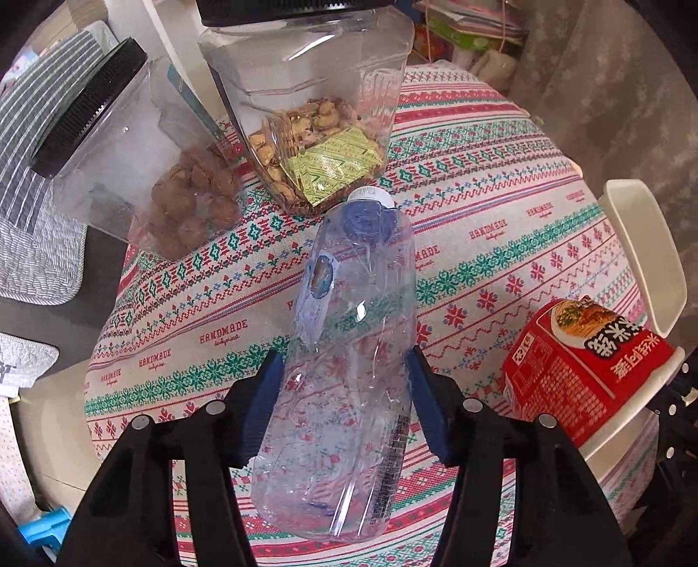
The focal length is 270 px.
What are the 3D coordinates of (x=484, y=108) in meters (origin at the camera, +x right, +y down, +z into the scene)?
(0.159, -0.203, 0.222)

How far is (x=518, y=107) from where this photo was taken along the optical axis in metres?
0.231

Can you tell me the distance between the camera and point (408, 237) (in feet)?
0.487

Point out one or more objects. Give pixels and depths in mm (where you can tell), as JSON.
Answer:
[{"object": "bottle", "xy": [349, 349], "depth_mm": 119}, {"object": "nut jar", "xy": [314, 109]}]

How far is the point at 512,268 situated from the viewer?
17.5cm

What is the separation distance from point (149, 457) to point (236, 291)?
14.0cm

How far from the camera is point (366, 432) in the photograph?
0.329 feet

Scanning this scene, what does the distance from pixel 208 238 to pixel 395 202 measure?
0.146 m

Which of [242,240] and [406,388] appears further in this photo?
[242,240]

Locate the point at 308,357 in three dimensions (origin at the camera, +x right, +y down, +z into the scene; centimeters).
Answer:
(-1.6, 3.2, 12.0)

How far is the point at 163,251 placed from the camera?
0.175 m

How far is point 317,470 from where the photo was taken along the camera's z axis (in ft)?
0.304

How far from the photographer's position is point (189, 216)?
0.552 feet

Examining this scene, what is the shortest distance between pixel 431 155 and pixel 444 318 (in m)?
0.138

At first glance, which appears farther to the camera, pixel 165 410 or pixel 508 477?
pixel 165 410

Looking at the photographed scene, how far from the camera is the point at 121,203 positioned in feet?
0.365

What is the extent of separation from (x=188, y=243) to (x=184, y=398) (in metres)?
0.119

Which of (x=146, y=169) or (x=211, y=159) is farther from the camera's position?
(x=211, y=159)
